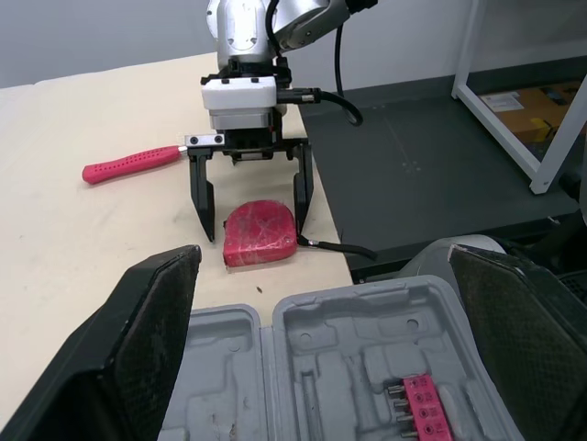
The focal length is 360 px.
Question: which one is more distant point (323, 357) or point (11, 424)
Reply in plain English.
Answer: Point (323, 357) is further away.

Question: which one is more distant point (166, 299) or point (241, 47)
Reply in plain English.
Answer: Point (241, 47) is further away.

Question: which one is more distant point (156, 246) or point (223, 90)
Reply in plain English.
Answer: Point (156, 246) is further away.

Question: camera to point (396, 398) distance pls
Give it in inches. Reply in plain English.
Answer: 8.1 in.

Question: how far point (166, 299) from point (396, 398)
Give it in inches. Reply in plain English.
Answer: My estimate is 6.9 in.

Question: Next, the distance between point (156, 246) and point (241, 47). Give it in inches. Reply in plain English.
Answer: Just about 7.0 in.

Question: how far away is point (323, 357) from point (11, 424)
Give it in inches. Reply in plain English.
Answer: Somewhere around 7.2 in.

